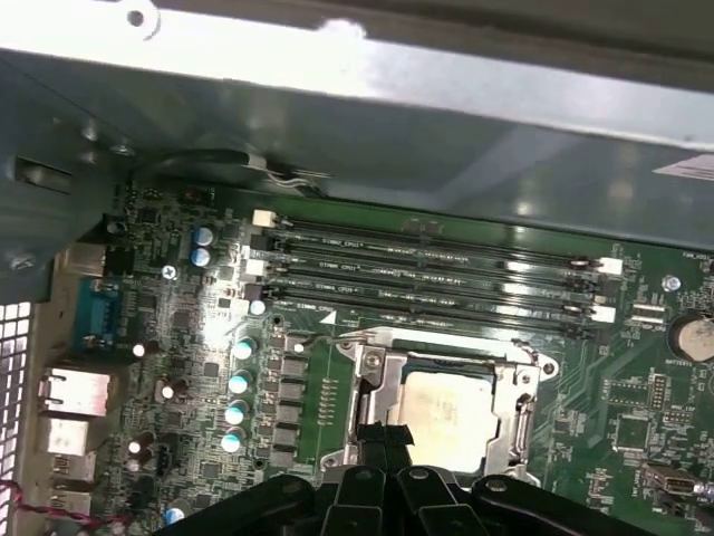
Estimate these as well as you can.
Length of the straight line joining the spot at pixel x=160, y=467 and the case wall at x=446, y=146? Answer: 18.0 cm
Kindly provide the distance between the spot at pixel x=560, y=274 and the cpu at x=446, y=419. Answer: 8.4 cm
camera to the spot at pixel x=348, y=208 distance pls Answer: 20.1 cm
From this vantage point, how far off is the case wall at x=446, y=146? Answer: 11.0 cm
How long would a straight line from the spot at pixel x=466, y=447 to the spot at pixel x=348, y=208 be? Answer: 12.0 cm
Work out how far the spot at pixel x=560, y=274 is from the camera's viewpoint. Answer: 20.2 cm
